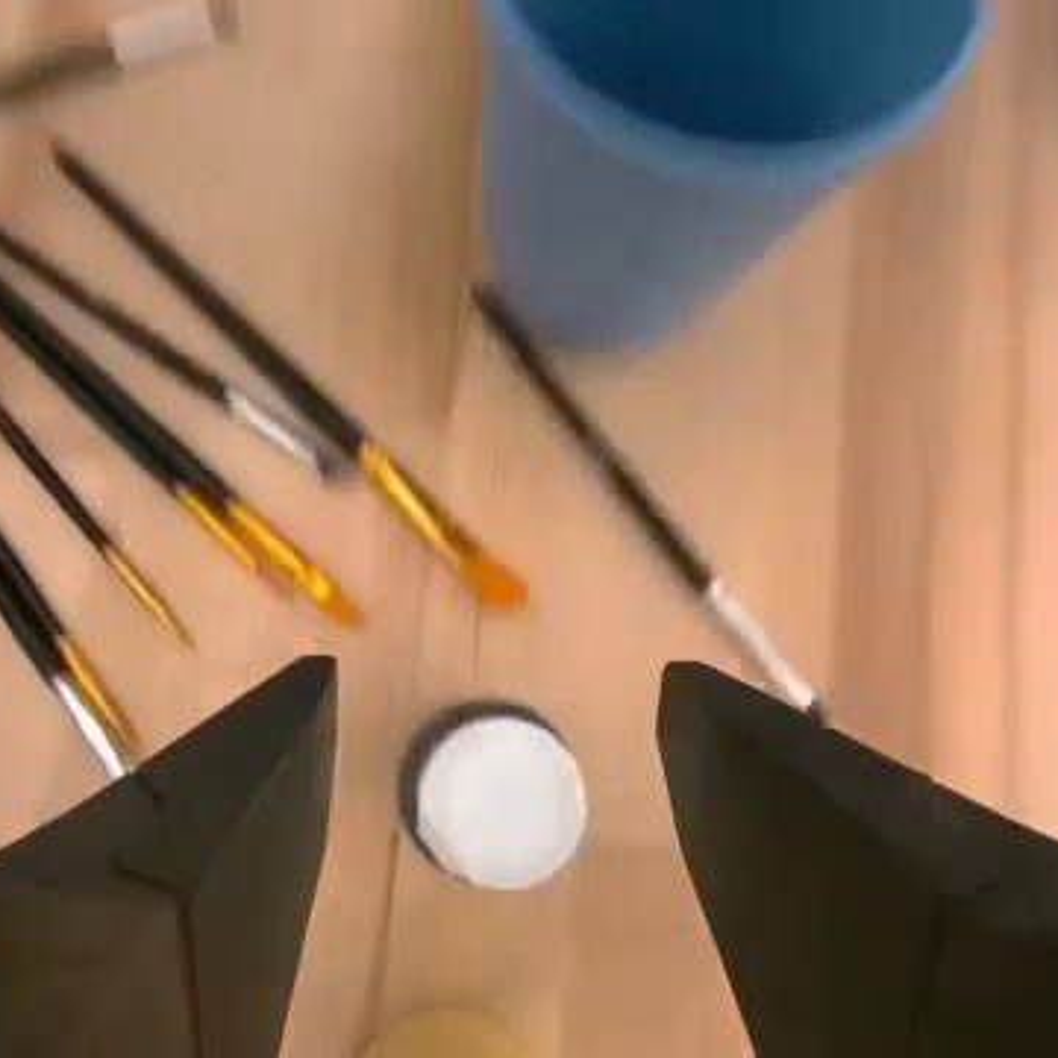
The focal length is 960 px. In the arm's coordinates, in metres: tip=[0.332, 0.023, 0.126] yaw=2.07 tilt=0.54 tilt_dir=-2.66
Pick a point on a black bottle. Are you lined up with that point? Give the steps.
Black bottle: pixel (495, 794)
Spot straight below the gripper: (462, 704)
Offset right in the image ≈ 0.001 m
Offset up in the image ≈ -0.015 m
Image right, in the arm's axes = (cos(yaw), sin(yaw)) = (cos(2.07), sin(2.07)) = (-0.479, 0.878)
Image up, in the arm's axes = (-sin(yaw), cos(yaw)) = (-0.878, -0.479)
Move = offset right × image right + offset up × image up = 0.001 × (-0.479, 0.878) + (-0.015) × (-0.878, -0.479) = (0.013, 0.008) m
Goal = tip + move = (0.332, 0.023) + (0.013, 0.008) = (0.345, 0.031) m
Distance to move = √(0.013² + 0.008²) = 0.015 m
Lined up (within 0.02 m)? 0.015 < 0.02, so yes
